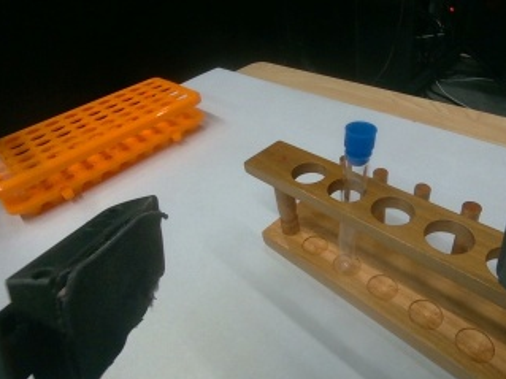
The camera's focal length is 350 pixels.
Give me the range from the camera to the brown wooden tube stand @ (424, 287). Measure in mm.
approximately 223 millimeters

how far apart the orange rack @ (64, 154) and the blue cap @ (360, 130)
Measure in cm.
approximately 33.0 centimeters

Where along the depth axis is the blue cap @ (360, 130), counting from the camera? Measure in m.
approximately 0.172 meters

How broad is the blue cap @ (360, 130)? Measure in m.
approximately 0.014 meters

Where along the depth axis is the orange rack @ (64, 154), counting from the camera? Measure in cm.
approximately 35.8 centimeters

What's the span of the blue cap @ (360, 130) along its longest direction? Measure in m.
approximately 0.022 meters

